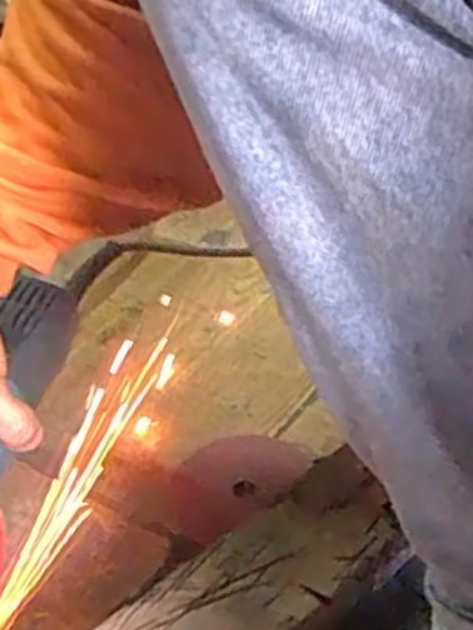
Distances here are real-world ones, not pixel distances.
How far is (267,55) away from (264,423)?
16.73 inches

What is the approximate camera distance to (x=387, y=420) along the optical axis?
306mm

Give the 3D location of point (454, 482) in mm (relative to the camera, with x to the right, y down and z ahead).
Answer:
(79, 60, 313)

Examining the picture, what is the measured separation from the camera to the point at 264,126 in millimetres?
260

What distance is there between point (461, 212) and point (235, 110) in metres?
0.071

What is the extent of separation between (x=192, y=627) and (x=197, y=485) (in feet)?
0.475

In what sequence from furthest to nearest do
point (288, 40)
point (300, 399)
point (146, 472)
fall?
point (300, 399)
point (146, 472)
point (288, 40)

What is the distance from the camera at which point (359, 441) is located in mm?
330

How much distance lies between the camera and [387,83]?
235mm

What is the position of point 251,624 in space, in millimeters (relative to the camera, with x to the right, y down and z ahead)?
(8, 165, 453)

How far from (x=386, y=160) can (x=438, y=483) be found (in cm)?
12.8

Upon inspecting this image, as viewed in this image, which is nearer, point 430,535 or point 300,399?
point 430,535

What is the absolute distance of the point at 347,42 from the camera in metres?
0.229

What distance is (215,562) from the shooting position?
0.490 meters

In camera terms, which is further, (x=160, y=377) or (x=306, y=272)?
(x=160, y=377)

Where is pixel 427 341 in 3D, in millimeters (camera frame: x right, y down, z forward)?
(64, 9, 295)

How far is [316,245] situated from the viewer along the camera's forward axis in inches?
11.01

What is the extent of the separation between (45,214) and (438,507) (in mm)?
248

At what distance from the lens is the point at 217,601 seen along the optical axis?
467 mm

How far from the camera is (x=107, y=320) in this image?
2.472 feet

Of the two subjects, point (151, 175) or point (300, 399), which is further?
point (300, 399)

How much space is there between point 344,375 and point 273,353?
1.323 ft

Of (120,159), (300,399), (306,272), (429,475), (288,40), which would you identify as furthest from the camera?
(300,399)
